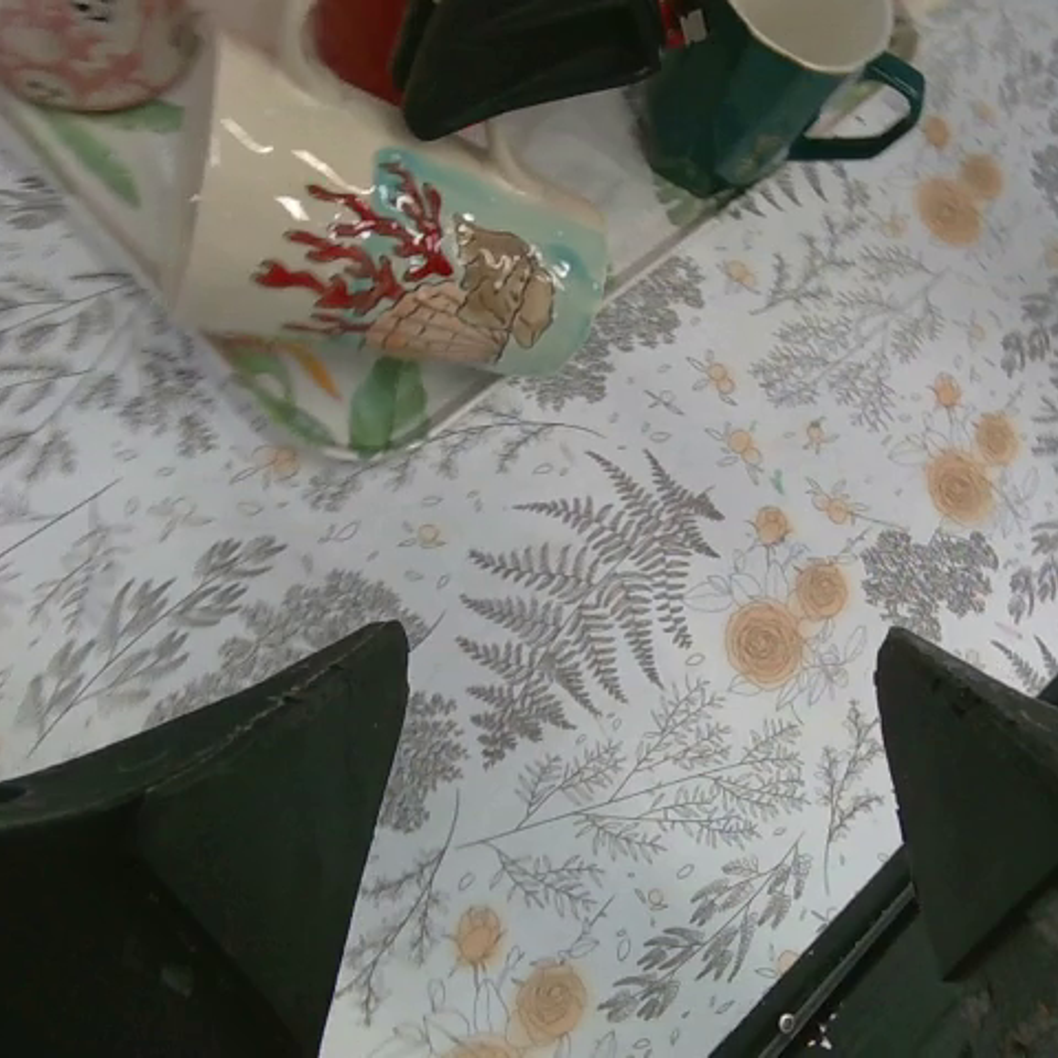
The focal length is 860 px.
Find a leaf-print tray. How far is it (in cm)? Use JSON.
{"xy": [117, 164], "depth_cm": 35.3}
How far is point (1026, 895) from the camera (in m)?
0.090
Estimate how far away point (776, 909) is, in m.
0.373
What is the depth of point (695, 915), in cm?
36.1
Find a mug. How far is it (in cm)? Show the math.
Position in the image: (735, 100)
Edge pixels: (646, 98), (922, 98)
Span in pixels = 922 − 646 = 276 px
Physical span ≈ 12.5 cm
Depth = focal length × physical span / span in pixels = 860 × 12.5 / 276 = 38.9 cm
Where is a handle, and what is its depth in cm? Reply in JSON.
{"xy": [891, 71], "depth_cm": 36.7}
